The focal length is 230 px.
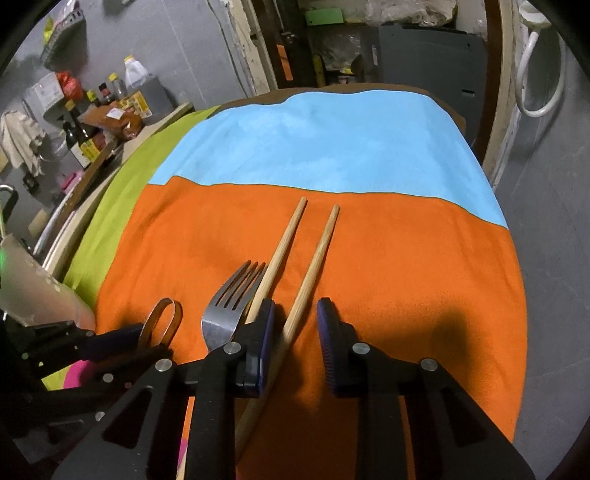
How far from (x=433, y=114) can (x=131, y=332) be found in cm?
34.0

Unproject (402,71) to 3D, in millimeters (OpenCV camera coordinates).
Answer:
(421, -673, 599)

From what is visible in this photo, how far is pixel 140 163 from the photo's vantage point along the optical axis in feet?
0.925

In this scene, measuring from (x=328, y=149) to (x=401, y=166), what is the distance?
0.064 meters

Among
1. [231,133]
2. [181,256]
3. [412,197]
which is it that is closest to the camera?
[412,197]

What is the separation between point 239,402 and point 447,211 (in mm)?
166

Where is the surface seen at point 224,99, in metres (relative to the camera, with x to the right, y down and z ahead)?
(-0.199, -0.426, 0.534)

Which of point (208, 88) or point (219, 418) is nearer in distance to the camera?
point (219, 418)

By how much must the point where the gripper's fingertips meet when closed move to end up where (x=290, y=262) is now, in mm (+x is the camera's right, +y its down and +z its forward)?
(-2, -27, 8)

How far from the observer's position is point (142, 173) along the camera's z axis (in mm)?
254

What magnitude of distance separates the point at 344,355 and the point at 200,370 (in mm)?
54

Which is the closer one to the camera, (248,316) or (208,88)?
(248,316)

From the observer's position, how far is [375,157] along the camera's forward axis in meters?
0.161

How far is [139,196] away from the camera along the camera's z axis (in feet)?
0.711

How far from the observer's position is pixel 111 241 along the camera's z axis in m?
0.200

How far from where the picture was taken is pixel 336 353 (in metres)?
0.077

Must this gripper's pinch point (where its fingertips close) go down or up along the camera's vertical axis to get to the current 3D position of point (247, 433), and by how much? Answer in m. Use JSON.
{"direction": "down", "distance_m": 0.056}

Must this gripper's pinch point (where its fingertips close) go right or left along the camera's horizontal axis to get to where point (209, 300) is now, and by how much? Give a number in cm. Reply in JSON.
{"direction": "left", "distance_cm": 5.4}

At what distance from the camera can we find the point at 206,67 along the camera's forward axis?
1.462 feet

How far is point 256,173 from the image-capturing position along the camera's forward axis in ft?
0.617

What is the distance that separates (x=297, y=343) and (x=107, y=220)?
0.282 m

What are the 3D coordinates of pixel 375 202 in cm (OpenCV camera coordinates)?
(5.5, -2.9, 14.1)

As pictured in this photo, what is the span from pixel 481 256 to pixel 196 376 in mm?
159

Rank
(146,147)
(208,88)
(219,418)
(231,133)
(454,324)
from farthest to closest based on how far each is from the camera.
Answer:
(208,88) → (146,147) → (231,133) → (454,324) → (219,418)

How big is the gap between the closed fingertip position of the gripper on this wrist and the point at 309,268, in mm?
26

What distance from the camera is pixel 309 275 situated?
125mm

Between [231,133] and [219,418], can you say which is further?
[231,133]
